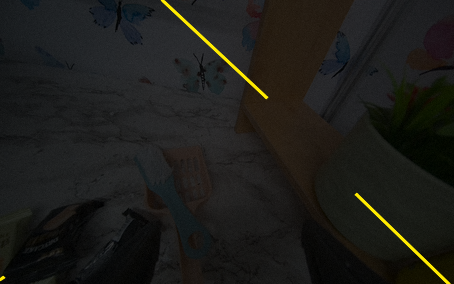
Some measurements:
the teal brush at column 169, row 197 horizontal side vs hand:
Left
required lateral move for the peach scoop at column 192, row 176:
Left
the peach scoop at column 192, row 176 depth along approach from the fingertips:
14.5 cm
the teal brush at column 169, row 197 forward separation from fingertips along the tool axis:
8.8 cm
